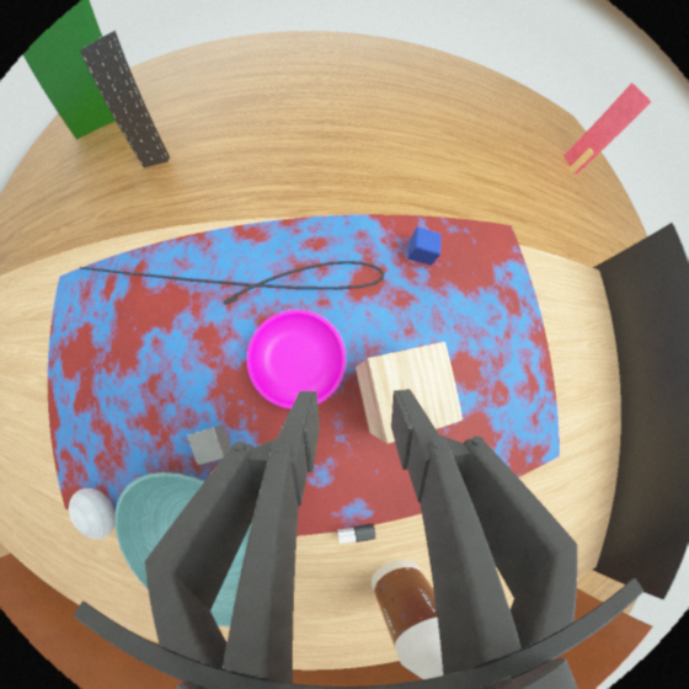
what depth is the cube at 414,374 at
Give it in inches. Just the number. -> 7.3
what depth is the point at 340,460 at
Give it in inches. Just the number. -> 8.9
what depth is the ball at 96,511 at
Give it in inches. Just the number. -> 5.7
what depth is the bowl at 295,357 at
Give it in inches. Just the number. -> 9.2
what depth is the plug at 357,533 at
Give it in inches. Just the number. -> 7.9
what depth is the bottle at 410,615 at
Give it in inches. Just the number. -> 5.0
